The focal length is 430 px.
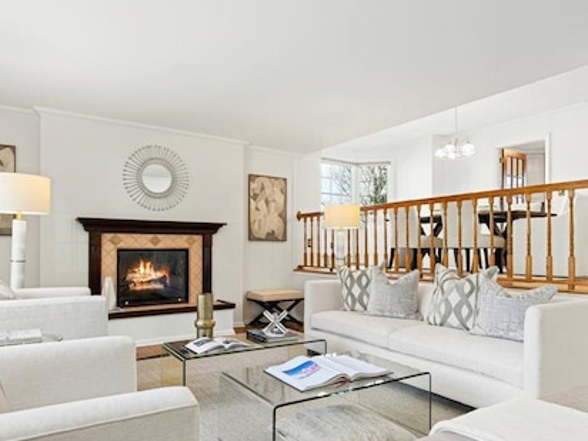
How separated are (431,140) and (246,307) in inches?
157

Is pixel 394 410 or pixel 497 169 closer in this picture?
pixel 394 410

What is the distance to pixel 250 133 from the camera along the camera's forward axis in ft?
17.4

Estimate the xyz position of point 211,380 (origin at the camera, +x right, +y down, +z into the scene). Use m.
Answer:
(-0.65, 1.25, 3.31)

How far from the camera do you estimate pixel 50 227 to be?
14.2ft

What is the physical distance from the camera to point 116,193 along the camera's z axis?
4.70 m

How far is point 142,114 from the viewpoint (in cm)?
451

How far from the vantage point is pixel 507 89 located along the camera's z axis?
400cm

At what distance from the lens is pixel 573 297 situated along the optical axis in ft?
10.8

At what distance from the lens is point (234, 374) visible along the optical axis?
231 cm

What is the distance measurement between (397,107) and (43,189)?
329 cm

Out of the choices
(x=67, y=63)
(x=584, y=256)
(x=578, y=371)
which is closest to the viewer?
(x=578, y=371)

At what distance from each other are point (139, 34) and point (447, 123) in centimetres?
492

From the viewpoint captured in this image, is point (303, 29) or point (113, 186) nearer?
point (303, 29)

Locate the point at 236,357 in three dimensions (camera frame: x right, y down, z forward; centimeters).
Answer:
(-53, 124, 384)

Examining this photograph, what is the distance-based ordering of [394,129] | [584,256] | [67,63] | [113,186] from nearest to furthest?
[67,63]
[584,256]
[113,186]
[394,129]

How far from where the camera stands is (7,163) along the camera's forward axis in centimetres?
419

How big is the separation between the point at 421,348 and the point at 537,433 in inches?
66.7

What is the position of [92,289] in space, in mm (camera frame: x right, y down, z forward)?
(-2132, 724, 4418)

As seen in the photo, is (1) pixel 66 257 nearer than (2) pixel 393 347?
No

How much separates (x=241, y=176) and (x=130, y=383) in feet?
13.5

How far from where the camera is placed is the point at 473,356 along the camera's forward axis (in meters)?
2.70

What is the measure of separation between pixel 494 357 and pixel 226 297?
352cm
